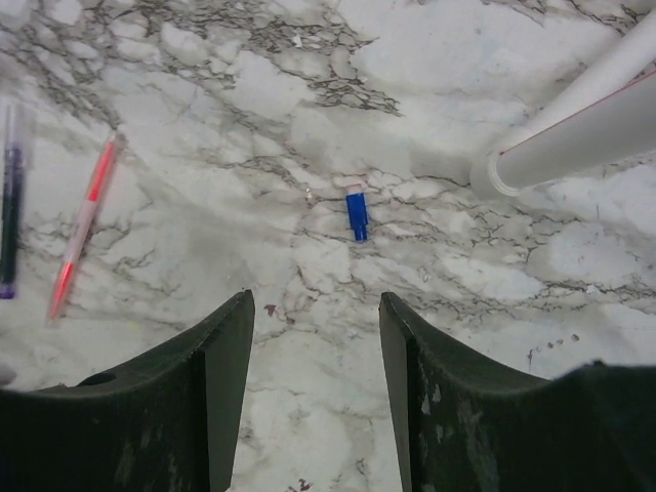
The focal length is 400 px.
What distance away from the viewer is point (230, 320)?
0.377ft

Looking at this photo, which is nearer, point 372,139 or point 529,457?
point 529,457

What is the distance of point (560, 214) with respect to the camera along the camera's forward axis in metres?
0.291

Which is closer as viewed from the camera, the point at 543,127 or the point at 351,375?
the point at 543,127

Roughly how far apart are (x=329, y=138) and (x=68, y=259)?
21.1 centimetres

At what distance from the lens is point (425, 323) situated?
4.31 inches

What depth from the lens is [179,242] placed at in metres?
0.297

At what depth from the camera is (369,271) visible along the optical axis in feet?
0.967

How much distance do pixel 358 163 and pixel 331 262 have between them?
2.95 inches

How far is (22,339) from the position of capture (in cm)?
30.2

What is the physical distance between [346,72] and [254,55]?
0.224 ft

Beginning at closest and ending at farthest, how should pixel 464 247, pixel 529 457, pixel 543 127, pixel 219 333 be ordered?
pixel 529 457, pixel 219 333, pixel 543 127, pixel 464 247

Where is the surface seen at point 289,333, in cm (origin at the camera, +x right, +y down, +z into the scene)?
(-3.1, 6.3, 29.8)

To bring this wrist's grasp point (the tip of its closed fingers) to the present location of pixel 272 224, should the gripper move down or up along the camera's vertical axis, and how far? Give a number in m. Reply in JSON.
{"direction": "up", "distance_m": 0.037}

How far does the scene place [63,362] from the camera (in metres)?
0.302

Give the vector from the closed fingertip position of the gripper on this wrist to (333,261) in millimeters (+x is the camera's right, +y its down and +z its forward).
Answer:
(8, -10, 146)

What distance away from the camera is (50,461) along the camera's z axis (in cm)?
4.8

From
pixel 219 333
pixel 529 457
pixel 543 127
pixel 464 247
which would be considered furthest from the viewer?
pixel 464 247

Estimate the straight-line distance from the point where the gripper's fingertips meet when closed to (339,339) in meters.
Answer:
0.156

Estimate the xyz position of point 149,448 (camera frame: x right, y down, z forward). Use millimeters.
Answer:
(-30, 33, 65)

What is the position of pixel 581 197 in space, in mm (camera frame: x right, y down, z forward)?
(183, -38, 290)

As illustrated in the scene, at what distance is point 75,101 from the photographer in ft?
0.966

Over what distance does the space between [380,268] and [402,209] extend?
0.149 ft

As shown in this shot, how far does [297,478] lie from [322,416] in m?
0.052

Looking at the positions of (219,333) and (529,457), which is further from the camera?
(219,333)

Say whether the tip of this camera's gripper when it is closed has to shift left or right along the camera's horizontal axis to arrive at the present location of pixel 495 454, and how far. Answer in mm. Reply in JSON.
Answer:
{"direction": "right", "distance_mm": 27}

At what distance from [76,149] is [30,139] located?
0.117 feet
